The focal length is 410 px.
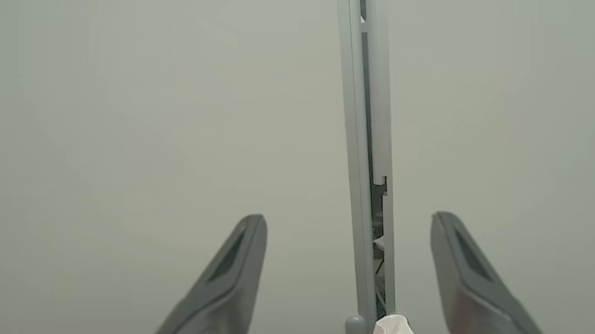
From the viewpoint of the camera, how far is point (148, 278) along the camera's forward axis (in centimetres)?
80.5

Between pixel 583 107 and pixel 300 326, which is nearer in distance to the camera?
pixel 583 107

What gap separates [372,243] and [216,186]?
0.295m

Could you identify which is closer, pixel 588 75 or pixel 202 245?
pixel 588 75

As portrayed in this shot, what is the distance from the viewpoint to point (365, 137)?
68.7cm

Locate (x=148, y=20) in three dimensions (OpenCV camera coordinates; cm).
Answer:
(-24.6, -24.4, 72.4)

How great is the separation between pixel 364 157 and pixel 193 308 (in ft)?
2.062

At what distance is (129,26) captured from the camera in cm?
73.3

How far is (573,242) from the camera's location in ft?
2.032

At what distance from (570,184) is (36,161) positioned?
3.096 feet

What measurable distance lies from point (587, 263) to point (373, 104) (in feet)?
1.452

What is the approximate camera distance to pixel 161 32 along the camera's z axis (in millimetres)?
723

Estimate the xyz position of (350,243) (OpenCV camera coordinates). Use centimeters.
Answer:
(9.3, 13.5, 71.1)

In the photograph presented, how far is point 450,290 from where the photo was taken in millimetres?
82

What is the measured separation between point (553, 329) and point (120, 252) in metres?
0.801

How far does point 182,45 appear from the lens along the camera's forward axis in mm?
719

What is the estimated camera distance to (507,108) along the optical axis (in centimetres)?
61.8

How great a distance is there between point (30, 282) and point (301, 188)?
1.957 feet

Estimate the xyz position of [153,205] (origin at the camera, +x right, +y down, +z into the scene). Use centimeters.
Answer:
(-26.2, 7.1, 77.8)

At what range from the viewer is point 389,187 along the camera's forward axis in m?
0.689

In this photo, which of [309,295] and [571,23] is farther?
[309,295]
